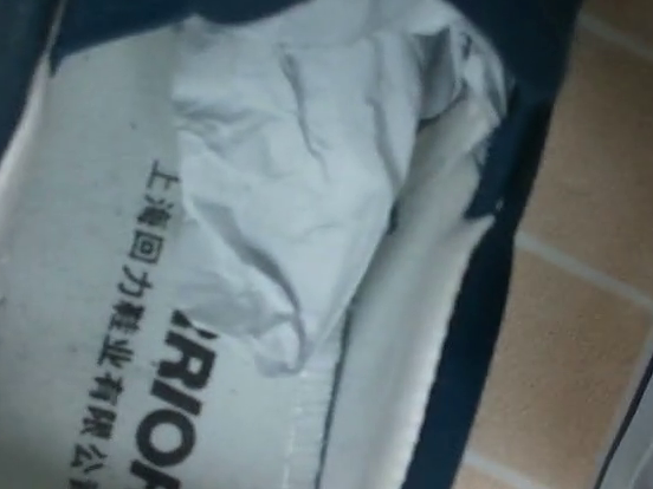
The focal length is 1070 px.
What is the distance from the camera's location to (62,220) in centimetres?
15.1

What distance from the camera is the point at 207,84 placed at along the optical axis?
14.1cm

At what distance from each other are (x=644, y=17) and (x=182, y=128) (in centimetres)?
8.6

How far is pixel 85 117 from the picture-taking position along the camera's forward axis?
0.484 feet

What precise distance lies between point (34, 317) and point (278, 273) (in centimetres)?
3.5

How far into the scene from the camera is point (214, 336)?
15.8 centimetres

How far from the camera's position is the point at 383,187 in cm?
14.6

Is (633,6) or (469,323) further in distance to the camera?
(633,6)

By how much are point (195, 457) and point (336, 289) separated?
0.111 feet

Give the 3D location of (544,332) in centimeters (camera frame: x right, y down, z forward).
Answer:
(3.9, 1.6, 18.9)

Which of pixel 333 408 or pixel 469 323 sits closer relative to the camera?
pixel 469 323

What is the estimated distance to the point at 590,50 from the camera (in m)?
0.183

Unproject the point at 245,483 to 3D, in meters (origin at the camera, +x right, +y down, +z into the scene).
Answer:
(-0.012, 0.036, 0.162)

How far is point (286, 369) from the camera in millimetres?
158

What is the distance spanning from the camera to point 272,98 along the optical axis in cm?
14.2

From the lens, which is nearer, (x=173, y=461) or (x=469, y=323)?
(x=469, y=323)

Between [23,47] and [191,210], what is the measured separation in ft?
0.155

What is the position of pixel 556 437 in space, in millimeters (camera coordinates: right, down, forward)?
(41, 35, 192)

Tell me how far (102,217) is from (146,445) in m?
0.035

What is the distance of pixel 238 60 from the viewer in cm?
13.9

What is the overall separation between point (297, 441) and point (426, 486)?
0.043 metres
